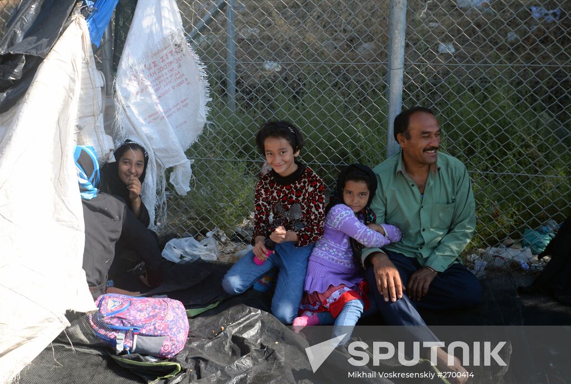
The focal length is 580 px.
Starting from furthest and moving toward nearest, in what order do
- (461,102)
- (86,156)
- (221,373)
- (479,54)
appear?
(479,54), (461,102), (86,156), (221,373)

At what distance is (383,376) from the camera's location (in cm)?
267

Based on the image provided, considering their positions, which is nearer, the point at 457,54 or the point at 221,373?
the point at 221,373

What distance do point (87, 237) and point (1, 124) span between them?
2.65 feet

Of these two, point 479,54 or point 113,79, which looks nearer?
point 113,79

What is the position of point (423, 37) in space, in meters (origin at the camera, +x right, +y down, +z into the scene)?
(1.36, -1.52, 5.81)

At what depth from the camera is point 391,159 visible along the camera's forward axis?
133 inches

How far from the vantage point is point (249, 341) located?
3.01m

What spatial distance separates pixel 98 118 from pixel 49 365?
1497 mm

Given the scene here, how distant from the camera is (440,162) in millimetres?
3309

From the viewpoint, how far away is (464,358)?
2.92 meters

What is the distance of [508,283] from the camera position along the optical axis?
354 centimetres

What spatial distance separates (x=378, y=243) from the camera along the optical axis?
316 centimetres

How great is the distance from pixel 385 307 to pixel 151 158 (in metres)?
1.67

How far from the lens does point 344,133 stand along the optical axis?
13.6 feet

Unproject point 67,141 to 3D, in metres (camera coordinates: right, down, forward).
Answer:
(-1.15, -0.27, 3.01)

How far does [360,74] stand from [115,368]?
4.00 meters

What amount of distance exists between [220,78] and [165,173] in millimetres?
2140

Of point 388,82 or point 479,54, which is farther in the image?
point 479,54

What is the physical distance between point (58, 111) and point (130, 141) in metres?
0.54

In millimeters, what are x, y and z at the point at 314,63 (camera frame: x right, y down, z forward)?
(175, -776, 3524)

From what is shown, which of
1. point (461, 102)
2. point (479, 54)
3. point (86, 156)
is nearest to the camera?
point (86, 156)

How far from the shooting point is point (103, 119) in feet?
11.9
